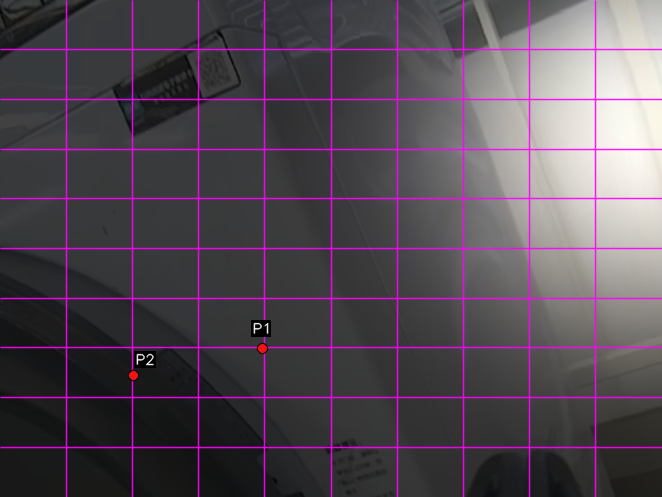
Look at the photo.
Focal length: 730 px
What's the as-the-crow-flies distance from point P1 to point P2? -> ~62 mm
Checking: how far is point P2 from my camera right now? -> ~384 mm
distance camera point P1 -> ~389 mm
